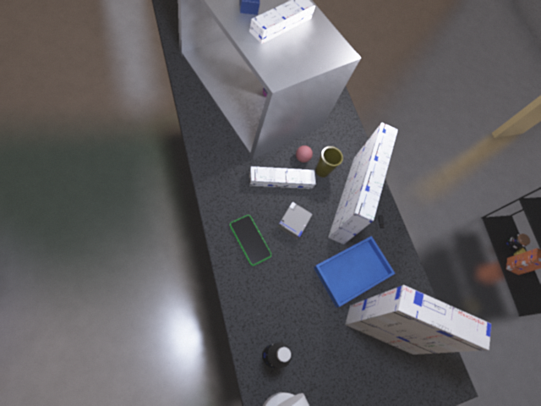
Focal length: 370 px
**Question:** Could you work out the distance between the block at <249, 7> and the phone at <250, 240>? (Unit: mm) Answer in JSON.
**Answer:** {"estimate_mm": 628}

**Question:** From where the camera is, is the tray at <353, 271> the more distant one compared to the point at <426, 69>? Answer in JSON.
**Answer:** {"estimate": false}

**Question:** Can you estimate how far the tray at <353, 271> is from the box at <294, 221>? (Unit: mm) Answer in JSON.
**Answer:** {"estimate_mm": 231}

**Question:** Say how far the point at <275, 175> is from the point at <254, 276>. (Unit: mm) Answer in JSON.
**Answer:** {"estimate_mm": 312}

**Question:** Quick one: depth of the phone at <250, 240>? (Unit: mm) Answer in JSON.
**Answer:** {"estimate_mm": 1063}

**Question:** How far away from the viewer does the point at <63, 257> sit? (Unit: mm) Answer in JSON.
**Answer:** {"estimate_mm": 1574}

**Question:** i need the depth for the point at <319, 194>
(Unit: mm) Answer in JSON.
**Answer:** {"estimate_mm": 1180}

